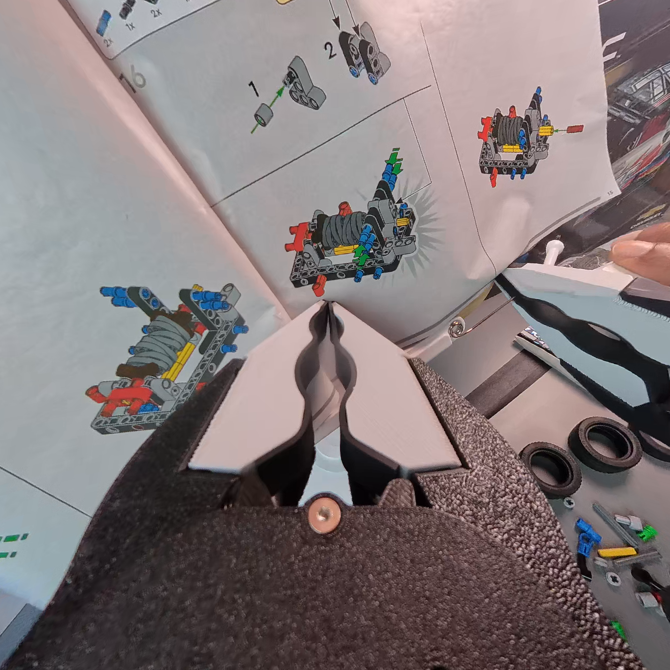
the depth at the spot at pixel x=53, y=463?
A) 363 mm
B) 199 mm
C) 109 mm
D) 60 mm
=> C
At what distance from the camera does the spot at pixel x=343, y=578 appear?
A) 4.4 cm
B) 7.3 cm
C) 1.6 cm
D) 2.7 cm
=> A
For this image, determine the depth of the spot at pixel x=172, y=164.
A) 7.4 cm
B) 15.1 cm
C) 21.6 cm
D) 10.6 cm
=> D
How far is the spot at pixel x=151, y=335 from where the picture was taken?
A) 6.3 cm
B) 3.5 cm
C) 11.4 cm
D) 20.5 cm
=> C
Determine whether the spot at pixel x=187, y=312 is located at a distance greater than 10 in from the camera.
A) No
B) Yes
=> A
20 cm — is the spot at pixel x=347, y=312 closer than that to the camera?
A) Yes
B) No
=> A
